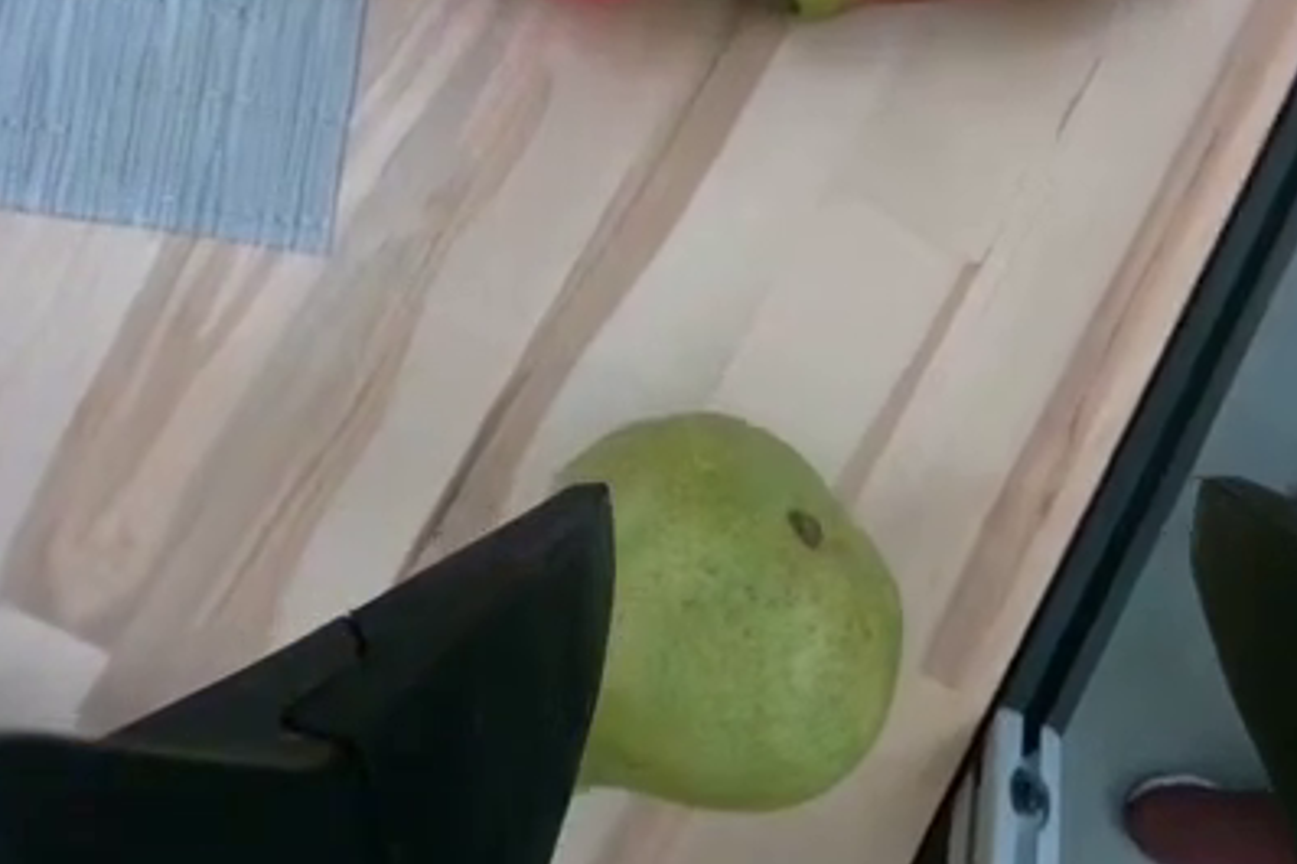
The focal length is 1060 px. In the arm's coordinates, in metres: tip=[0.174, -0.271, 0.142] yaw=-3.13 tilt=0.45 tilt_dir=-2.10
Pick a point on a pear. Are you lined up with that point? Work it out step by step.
Pear: pixel (718, 617)
Going straight down, the gripper lands at: (740, 460)
Offset right in the picture: about -0.007 m
Offset up in the picture: about -0.027 m
Picture right, in the arm's axes = (cos(yaw), sin(yaw)) = (cos(-3.13), sin(-3.13)) = (-1.000, -0.012)
Picture up, in the arm's axes = (-sin(yaw), cos(yaw)) = (0.012, -1.000)
Move = offset right * picture right + offset up * picture up = -0.007 * (-1.000, -0.012) + (-0.027) * (0.012, -1.000) = (0.007, 0.027) m
Goal = tip + move = (0.174, -0.271) + (0.007, 0.027) = (0.181, -0.244) m
Distance to move = sqrt(0.007^2 + 0.027^2) = 0.028 m
Lined up (within 0.02 m)? 0.028 >= 0.02, so no
